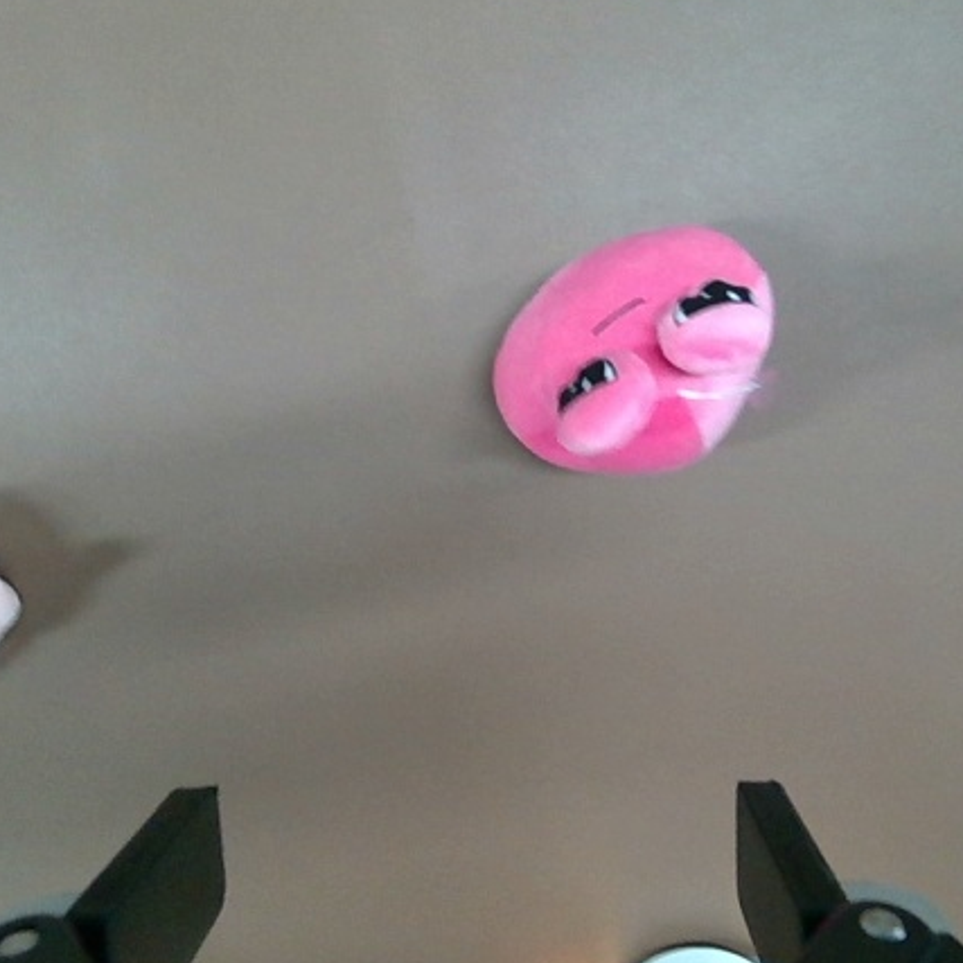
(1) Along the gripper's pointing direction, how far is the fingertip plane from the pink toy @ x=625, y=373? A rough figure will do.
Solution: Something like 12 in.
(2) In this picture, the pink toy @ x=625, y=373 is left of the gripper or right?
Solution: That's right.
(3) What's the end-effector-frame vertical offset between the gripper's line and the pink toy @ x=625, y=373? A rough figure will do.
Solution: Move 3 in up.
